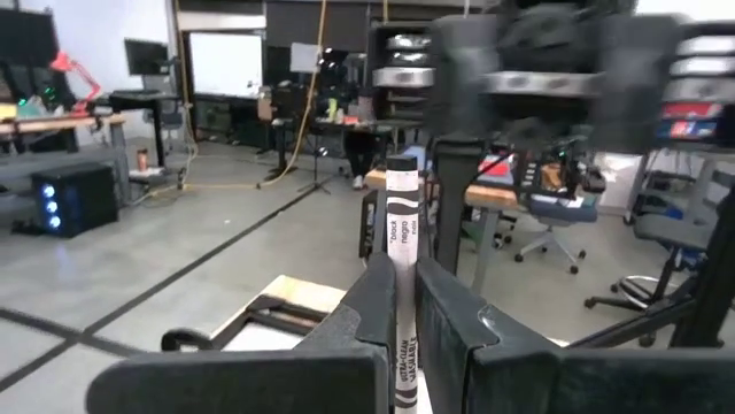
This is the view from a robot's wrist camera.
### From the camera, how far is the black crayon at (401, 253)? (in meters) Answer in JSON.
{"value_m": 0.10}

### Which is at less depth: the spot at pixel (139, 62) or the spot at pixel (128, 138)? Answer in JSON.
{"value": "spot at pixel (139, 62)"}

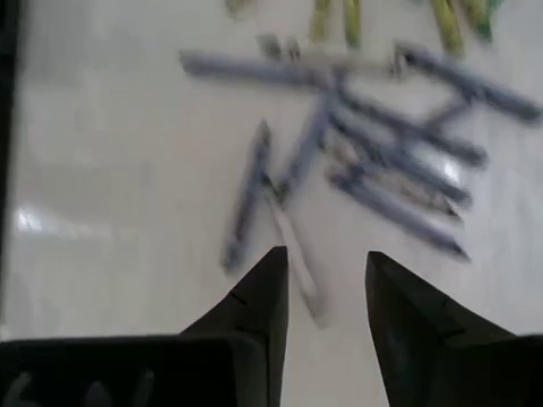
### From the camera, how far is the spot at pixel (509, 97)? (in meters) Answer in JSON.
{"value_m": 0.20}

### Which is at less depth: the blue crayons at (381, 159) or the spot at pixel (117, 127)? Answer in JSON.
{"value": "blue crayons at (381, 159)"}

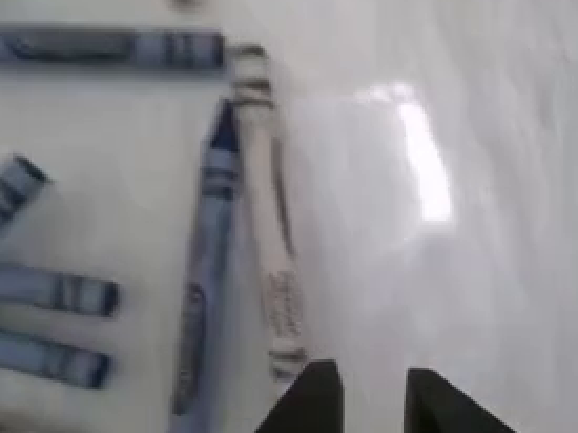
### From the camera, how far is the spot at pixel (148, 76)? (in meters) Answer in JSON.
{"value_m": 0.16}

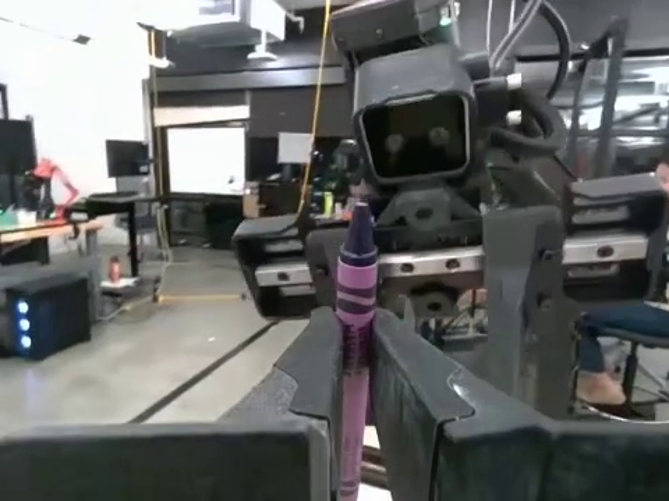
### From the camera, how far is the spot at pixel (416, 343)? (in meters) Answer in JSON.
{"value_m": 0.09}

